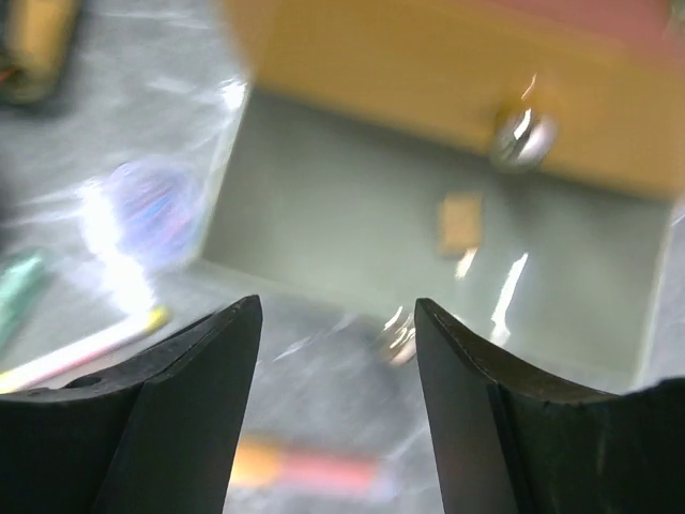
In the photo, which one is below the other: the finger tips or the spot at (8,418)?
In the photo, the spot at (8,418) is below the finger tips.
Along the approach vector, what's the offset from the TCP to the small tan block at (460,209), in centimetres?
It's 12.5 cm.
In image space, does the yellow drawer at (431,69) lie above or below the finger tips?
In the picture, the yellow drawer at (431,69) is above the finger tips.
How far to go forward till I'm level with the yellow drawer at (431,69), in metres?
Something like 0.051 m.
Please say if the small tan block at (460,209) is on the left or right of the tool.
Right, as far as I can tell.
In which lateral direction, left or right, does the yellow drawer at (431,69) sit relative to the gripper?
The yellow drawer at (431,69)? right.
